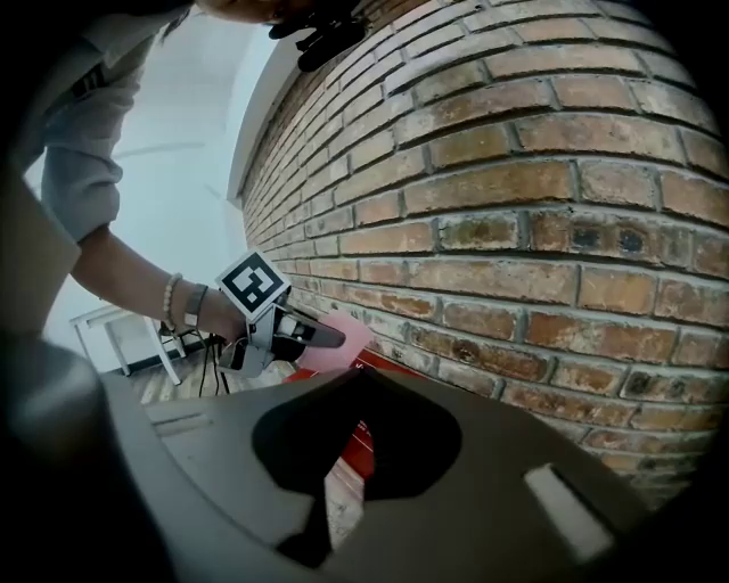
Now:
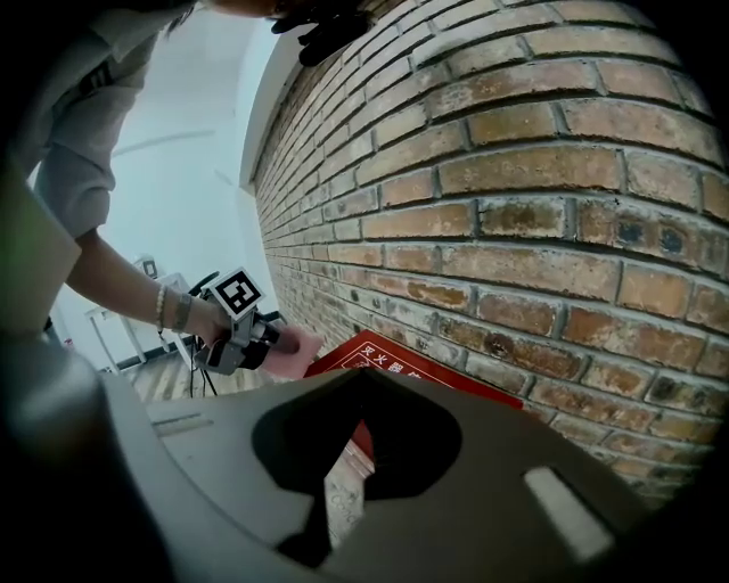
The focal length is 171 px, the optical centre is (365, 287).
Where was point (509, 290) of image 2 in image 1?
[470, 299]
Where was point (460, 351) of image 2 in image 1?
[432, 358]
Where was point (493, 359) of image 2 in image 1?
[463, 364]
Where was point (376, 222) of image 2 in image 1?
[352, 239]
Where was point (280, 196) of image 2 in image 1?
[266, 212]
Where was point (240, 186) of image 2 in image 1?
[228, 199]
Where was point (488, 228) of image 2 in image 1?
[447, 243]
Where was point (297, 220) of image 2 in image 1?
[282, 235]
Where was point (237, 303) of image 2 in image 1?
moved
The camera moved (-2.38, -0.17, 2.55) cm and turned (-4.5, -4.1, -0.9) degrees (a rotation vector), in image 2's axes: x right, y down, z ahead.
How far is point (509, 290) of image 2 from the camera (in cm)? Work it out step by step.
In image 1: (470, 299)
Lens distortion: too large to triangulate
Estimated depth ≈ 18.8 cm
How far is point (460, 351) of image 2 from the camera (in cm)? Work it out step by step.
In image 1: (432, 358)
Lens distortion: too large to triangulate
Estimated depth ≈ 27.0 cm
